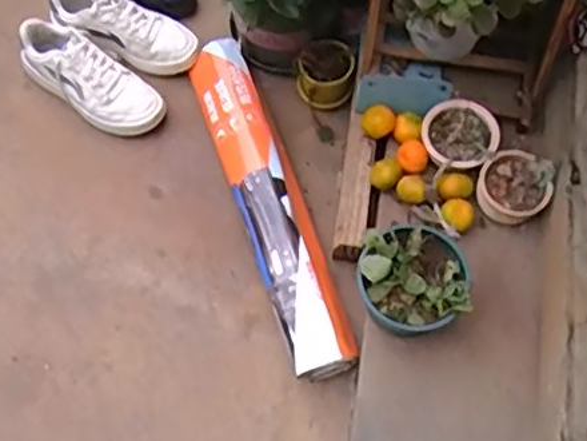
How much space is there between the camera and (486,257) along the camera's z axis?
112.6 centimetres

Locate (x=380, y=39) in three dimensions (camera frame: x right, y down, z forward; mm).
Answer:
(139, -287, 1200)

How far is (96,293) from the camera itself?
1171mm

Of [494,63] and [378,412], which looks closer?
[378,412]

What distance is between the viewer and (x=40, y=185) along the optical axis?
1221mm

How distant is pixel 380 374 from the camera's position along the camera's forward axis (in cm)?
105.1

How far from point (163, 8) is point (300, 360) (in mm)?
671

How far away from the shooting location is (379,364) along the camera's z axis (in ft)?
3.462

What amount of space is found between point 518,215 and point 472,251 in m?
0.086

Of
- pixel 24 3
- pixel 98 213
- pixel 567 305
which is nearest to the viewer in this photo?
pixel 567 305

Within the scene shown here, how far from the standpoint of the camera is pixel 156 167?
1236 mm

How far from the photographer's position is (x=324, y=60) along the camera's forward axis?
1.191m

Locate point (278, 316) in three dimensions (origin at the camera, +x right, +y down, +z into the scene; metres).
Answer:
(-0.023, 0.141, 1.115)

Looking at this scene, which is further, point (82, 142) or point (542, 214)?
point (82, 142)

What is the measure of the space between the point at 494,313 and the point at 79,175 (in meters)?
0.687

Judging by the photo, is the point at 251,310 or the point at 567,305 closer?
the point at 567,305

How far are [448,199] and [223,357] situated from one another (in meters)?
0.409

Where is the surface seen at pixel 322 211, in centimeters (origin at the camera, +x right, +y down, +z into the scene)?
(4.6, -1.4, 121.5)

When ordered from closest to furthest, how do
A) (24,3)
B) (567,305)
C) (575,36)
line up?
(567,305), (575,36), (24,3)

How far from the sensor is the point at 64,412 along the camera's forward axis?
3.600 feet

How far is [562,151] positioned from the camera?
1.090 metres

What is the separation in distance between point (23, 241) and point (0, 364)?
0.632ft

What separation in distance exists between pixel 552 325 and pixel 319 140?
480 millimetres
